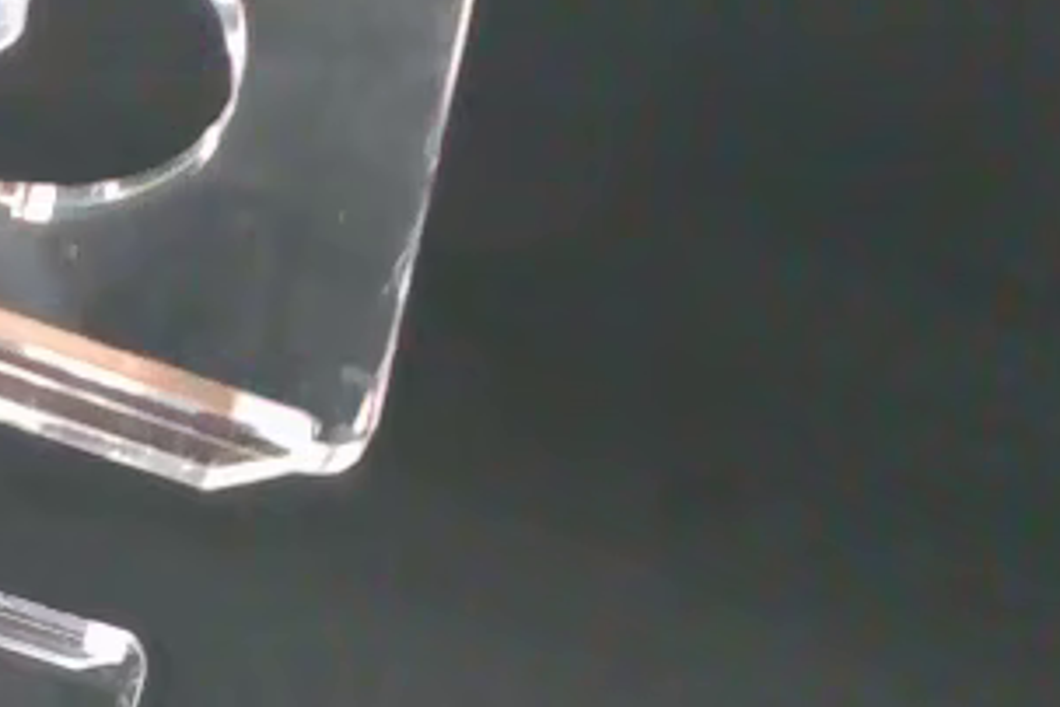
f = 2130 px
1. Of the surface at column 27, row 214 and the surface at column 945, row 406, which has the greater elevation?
The surface at column 27, row 214.
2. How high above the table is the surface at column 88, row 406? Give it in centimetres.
18.2 cm.
